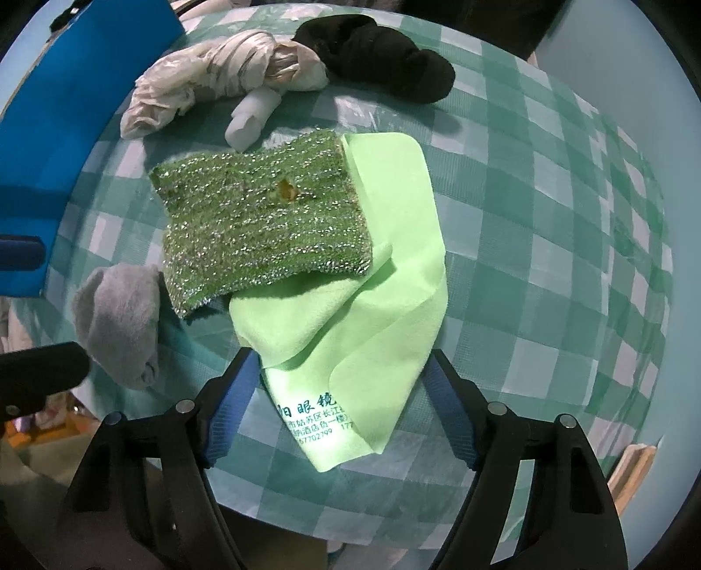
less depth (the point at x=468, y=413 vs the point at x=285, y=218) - The point at x=468, y=413
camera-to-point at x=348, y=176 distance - 11.4 centimeters
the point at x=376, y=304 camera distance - 10.8 centimeters
